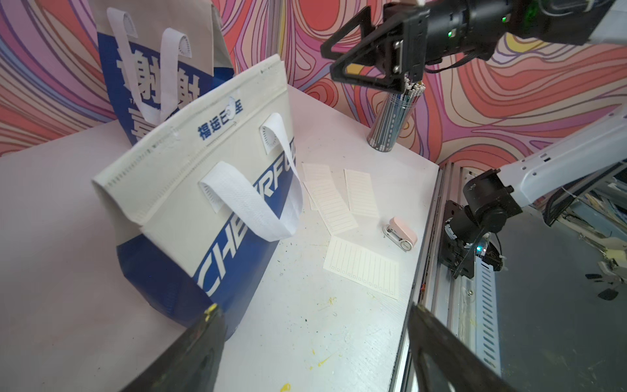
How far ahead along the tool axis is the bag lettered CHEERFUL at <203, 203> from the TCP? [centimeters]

8.1 centimeters

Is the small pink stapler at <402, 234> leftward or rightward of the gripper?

right

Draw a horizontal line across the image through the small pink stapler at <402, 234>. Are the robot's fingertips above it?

no

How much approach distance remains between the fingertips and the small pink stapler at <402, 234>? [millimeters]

294 millimeters

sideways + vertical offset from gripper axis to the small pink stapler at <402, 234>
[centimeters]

right 17.5 centimeters; down 18.0 centimeters

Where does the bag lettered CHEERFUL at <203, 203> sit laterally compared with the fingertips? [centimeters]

left 8.4 centimeters

